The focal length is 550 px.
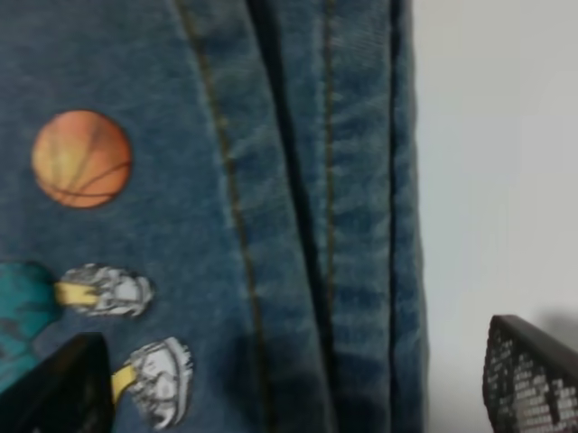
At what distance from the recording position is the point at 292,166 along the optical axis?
152 millimetres

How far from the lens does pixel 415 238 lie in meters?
0.149

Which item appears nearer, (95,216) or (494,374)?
(494,374)

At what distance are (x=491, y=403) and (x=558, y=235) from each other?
0.169 ft

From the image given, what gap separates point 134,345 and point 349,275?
0.217 feet

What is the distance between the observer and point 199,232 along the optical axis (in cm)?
15.6

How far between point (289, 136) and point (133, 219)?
0.051 meters

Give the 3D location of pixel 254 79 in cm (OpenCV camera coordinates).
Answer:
(-1.0, -3.7, 15.0)

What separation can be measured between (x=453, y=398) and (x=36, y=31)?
15.4cm

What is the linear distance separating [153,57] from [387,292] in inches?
3.59

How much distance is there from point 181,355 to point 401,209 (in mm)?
75

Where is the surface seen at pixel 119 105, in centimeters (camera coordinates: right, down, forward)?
(-4.9, -3.2, 15.7)

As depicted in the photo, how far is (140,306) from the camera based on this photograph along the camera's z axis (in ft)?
0.522

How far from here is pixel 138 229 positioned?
0.160m

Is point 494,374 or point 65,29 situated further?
point 65,29

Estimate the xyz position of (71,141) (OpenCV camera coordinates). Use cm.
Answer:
(-6.3, -2.2, 15.9)

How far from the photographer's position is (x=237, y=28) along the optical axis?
148 millimetres

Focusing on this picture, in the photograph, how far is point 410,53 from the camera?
0.149m

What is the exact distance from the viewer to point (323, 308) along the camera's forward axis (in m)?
0.151

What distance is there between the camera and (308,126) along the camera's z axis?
0.150 m

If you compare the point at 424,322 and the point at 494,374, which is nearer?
the point at 494,374
